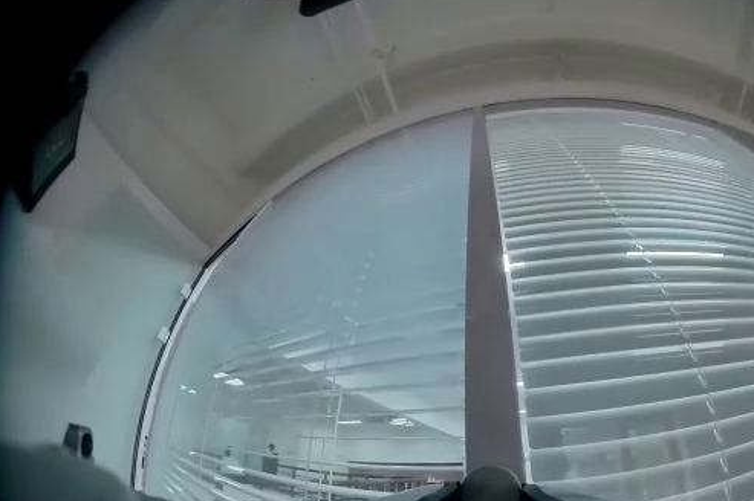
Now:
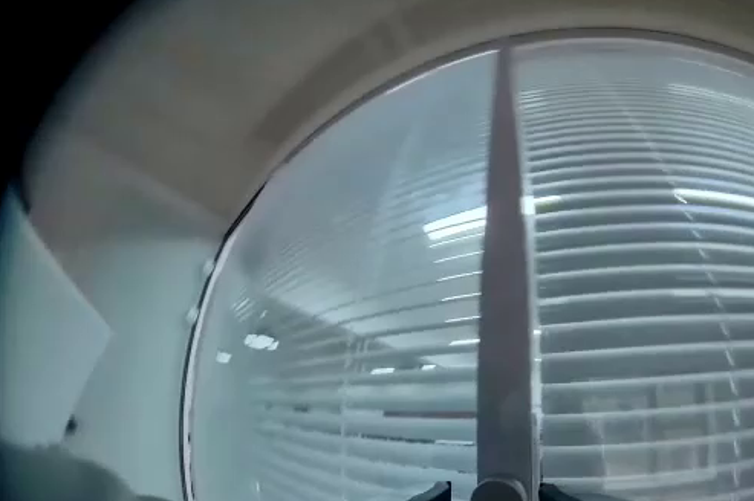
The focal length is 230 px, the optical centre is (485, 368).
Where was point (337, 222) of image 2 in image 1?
[319, 259]
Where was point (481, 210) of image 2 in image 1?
[460, 254]
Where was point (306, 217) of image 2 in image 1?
[290, 253]
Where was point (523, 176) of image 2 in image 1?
[501, 229]
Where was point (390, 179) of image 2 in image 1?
[375, 224]
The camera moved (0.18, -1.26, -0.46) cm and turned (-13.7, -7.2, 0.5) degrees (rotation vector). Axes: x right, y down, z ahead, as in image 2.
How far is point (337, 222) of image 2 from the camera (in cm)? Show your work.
Match in image 1: (319, 259)
Lens distortion: too large to triangulate
Depth by eye ≈ 27.4 cm
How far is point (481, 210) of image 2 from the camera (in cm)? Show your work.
Match in image 1: (460, 254)
Lens distortion: too large to triangulate
Depth by eye ≈ 18.9 cm
